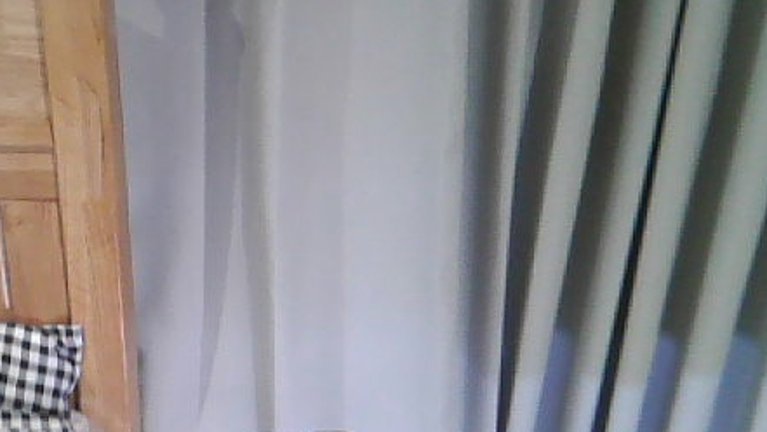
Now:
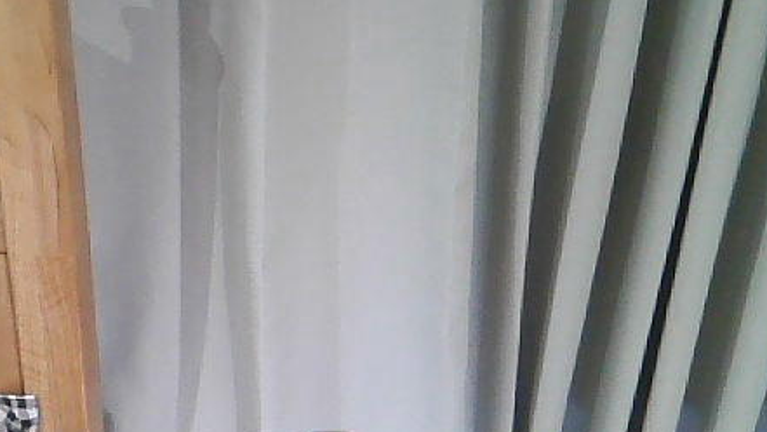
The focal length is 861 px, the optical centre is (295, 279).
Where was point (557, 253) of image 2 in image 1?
[539, 213]
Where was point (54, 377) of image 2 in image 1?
[97, 310]
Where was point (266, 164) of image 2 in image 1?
[281, 126]
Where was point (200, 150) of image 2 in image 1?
[223, 117]
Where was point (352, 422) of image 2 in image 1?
[354, 358]
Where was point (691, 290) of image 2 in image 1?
[659, 246]
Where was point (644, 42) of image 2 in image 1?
[617, 24]
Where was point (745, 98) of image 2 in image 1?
[705, 73]
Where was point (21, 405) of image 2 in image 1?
[69, 334]
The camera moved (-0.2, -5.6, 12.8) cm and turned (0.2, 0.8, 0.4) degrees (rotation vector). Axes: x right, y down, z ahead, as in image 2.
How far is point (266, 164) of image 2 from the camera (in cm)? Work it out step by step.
Match in image 1: (281, 126)
Lens distortion: small
Without the rotation = (281, 126) rotated by (-0.2, -0.8, -0.4) degrees = (268, 129)
Shift in y = 129 − 164 = -35 px
Pixels from centre = 129 − 279 = -150 px
Depth = (focal length × move down − pixels from centre × move ahead) / shift = (861 × (-5.6) − (-150) × 12.8) / (-35) = (-4821.6 − (-1920)) / (-35) = -2901.6 / (-35) = 82.9 cm
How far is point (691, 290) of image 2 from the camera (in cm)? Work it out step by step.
Match in image 1: (659, 246)
Lens distortion: small
Without the rotation = (659, 246) rotated by (-0.2, -0.8, -0.4) degrees = (645, 247)
Shift in x = 645 − 691 = -46 px
Pixels from centre = 645 − 295 = 350 px
Depth = (focal length × move right − pixels from centre × move ahead) / shift = (861 × (-0.2) − 350 × 12.8) / (-46) = (-172.2 − 4480) / (-46) = -4652.2 / (-46) = 101.1 cm
